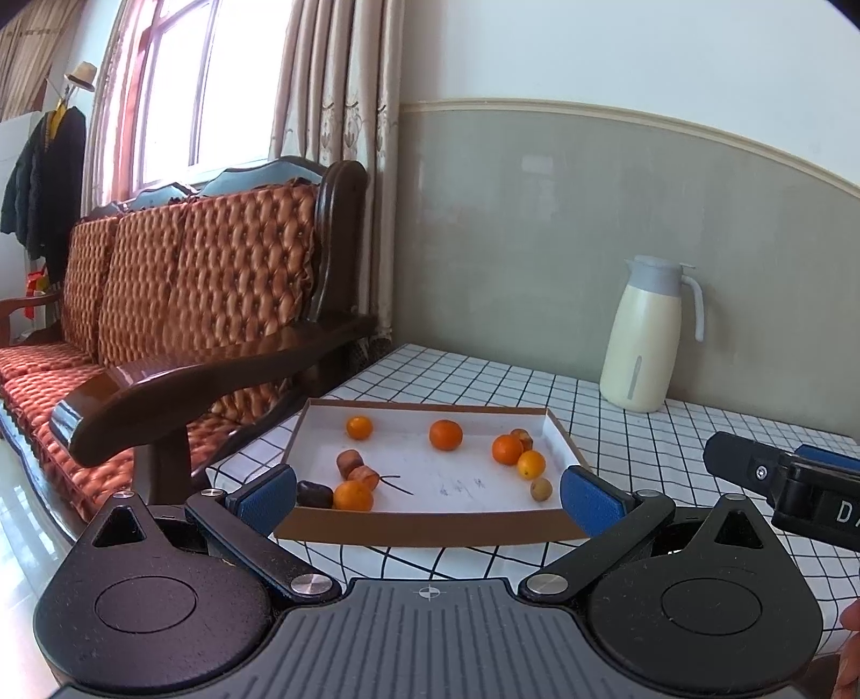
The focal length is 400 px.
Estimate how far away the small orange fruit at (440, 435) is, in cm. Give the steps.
Real size ≈ 4.3 cm
Endpoints: (428, 435), (462, 435)
Apparent size = 462 − 428 = 34 px
Distance = focal length × real size ÷ apparent size = 400 × 4.3 ÷ 34 = 50.6 cm
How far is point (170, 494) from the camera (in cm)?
44.0
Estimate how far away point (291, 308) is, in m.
0.754
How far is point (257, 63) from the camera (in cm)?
93.6
